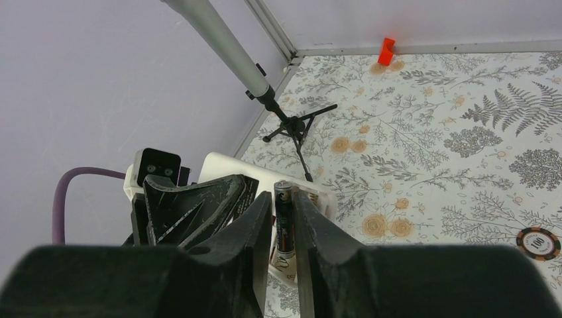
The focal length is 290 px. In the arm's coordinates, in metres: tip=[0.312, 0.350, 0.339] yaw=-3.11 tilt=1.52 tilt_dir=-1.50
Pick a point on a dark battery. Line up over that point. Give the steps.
Dark battery: at (281, 187)
Going straight down, the gripper lands at: (414, 302)
Error right in the image ≈ 0.008 m (measured parallel to the ground, though from here the point appears left of the landing spot)
Error up in the image ≈ -0.003 m
Image right, in the arm's axes = (cos(yaw), sin(yaw)) = (cos(-3.11), sin(-3.11)) = (-1.000, -0.032)
Image up, in the arm's axes = (-sin(yaw), cos(yaw)) = (0.032, -1.000)
Move = error right × image right + error up × image up = 0.008 × (-1.000, -0.032) + (-0.003) × (0.032, -1.000) = (-0.008, 0.003) m
New position = tip + move = (0.312, 0.350) + (-0.008, 0.003) = (0.304, 0.353) m
Length of the move = √((-0.008)² + 0.003²) = 0.009 m
Lined up before moving (within 0.02 m)? 0.009 < 0.02, so yes
